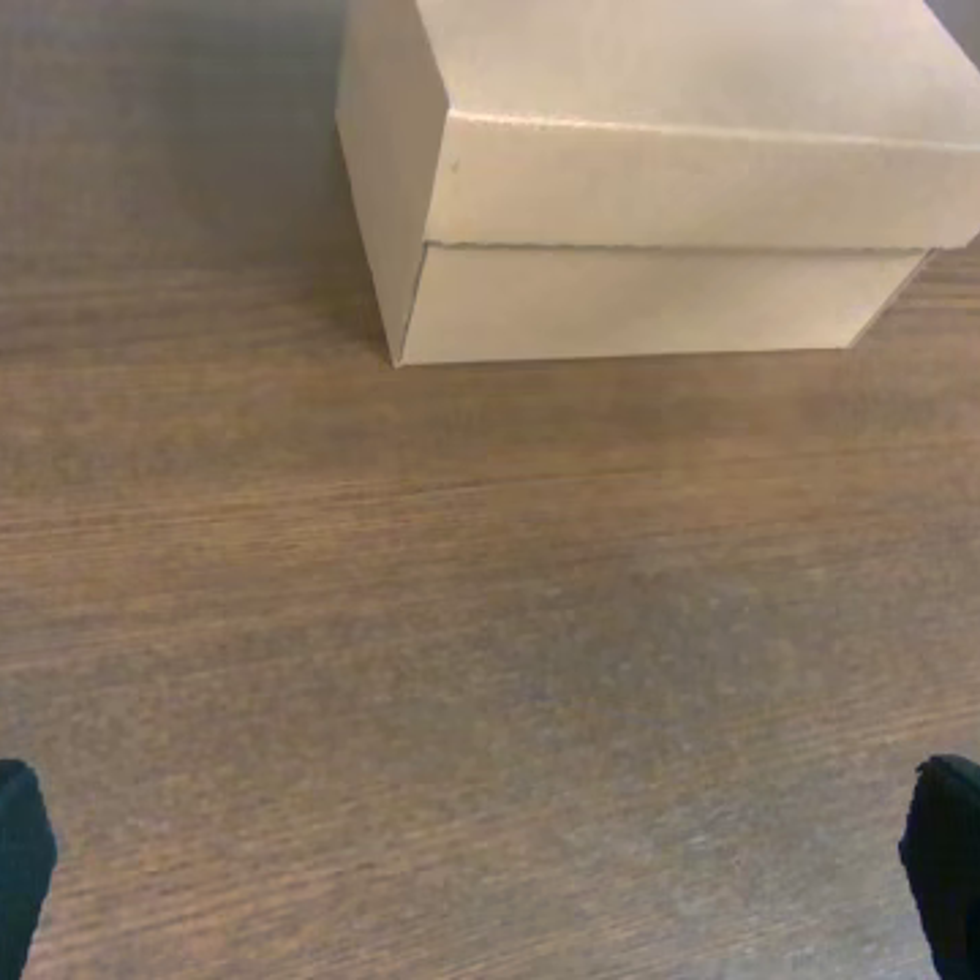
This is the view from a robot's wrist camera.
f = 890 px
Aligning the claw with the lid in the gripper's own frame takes 2.4 inches right and 2.2 inches up.
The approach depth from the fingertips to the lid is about 7.4 inches.
